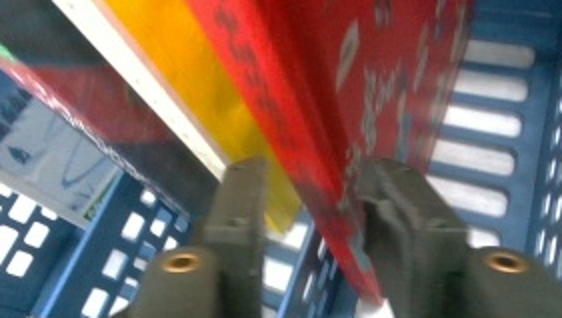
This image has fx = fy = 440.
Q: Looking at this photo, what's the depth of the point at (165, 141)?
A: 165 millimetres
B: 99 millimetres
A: A
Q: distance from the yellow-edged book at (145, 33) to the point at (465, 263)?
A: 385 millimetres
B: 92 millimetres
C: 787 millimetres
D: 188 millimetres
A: B
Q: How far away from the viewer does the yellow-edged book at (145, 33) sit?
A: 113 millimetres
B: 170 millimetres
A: A
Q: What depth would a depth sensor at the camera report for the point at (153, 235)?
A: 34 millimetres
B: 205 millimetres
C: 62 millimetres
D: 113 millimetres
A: B
